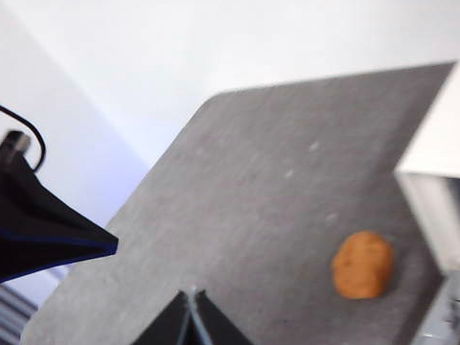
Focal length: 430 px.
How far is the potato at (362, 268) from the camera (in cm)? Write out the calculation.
Actual span ≈ 8.5 cm
Edges: (362, 230), (362, 299)
Span in pixels = 299 - 230 = 69 px
Depth = focal length * actual span / span in pixels = 430 * 8.5 / 69 = 53.0 cm
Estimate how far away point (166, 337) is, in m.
0.097
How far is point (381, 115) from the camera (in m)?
0.719
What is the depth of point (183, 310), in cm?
11.1
